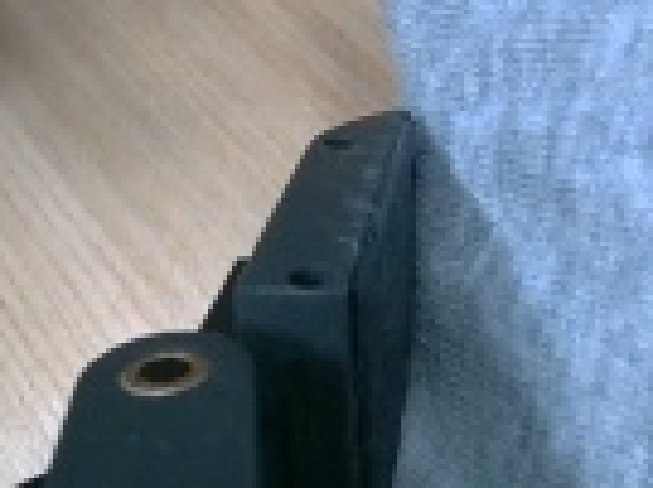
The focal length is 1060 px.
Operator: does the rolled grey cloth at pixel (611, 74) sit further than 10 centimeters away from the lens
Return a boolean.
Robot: False
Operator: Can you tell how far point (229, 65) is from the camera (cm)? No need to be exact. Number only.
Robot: 15
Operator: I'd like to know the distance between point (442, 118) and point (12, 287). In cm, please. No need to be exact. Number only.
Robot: 8
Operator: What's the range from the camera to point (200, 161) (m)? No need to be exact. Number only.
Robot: 0.14
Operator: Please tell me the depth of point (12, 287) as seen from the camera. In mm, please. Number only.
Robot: 152
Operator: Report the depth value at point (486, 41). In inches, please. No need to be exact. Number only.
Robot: 3
